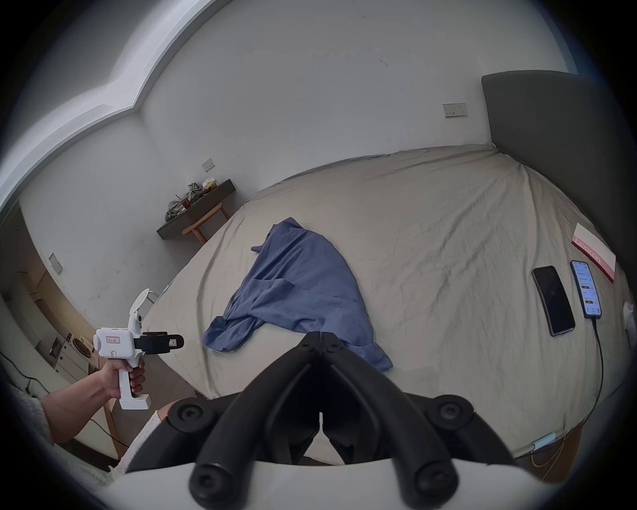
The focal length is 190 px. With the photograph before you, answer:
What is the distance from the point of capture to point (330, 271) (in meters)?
0.477

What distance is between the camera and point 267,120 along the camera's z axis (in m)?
1.199

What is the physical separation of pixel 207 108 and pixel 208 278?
62.68 inches

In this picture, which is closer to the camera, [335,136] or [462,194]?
[462,194]

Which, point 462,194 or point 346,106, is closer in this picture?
point 462,194

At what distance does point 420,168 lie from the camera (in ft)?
2.547

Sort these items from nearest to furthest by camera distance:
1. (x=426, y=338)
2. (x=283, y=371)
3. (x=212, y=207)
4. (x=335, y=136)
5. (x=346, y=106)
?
1. (x=283, y=371)
2. (x=426, y=338)
3. (x=346, y=106)
4. (x=335, y=136)
5. (x=212, y=207)

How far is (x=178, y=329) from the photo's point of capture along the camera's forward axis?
1.750 feet

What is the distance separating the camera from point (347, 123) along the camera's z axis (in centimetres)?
109.2

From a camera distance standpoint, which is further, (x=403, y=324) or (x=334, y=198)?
(x=334, y=198)

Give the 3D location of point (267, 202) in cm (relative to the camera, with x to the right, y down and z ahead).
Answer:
(-34.6, -35.8, 122.7)

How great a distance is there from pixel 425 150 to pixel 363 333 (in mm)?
1196

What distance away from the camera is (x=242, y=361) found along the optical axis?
363 millimetres

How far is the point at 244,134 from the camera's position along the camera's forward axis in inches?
52.00

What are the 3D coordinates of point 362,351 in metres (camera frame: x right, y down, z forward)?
(0.074, 0.161, 0.285)

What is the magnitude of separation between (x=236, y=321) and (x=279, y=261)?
0.746 ft

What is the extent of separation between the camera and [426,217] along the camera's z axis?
1.634ft

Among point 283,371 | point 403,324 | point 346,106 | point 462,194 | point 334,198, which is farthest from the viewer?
point 346,106

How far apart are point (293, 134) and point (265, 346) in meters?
1.422

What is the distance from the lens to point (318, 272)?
1.623 ft

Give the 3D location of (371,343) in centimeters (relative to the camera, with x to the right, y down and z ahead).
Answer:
(9.0, 15.0, 29.0)

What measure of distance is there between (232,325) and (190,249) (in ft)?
7.128

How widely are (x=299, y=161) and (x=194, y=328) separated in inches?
53.48
